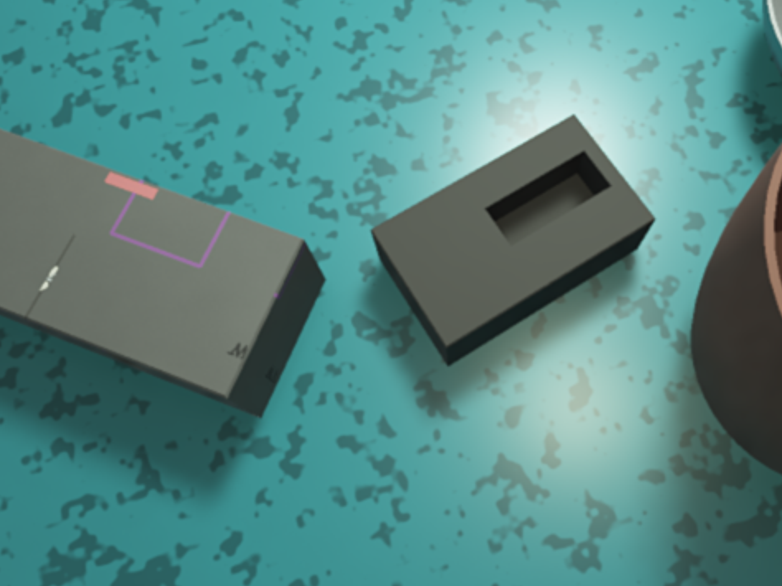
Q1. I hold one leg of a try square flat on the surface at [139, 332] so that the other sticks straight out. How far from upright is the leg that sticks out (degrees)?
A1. 0°

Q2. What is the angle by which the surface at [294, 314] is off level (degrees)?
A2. 90°

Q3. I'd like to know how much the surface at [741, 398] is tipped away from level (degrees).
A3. 85°

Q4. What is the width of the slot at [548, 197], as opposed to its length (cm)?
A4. 1.7 centimeters

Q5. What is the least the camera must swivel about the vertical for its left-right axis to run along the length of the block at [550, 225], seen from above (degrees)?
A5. 31°

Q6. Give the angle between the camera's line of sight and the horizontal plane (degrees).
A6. 71°

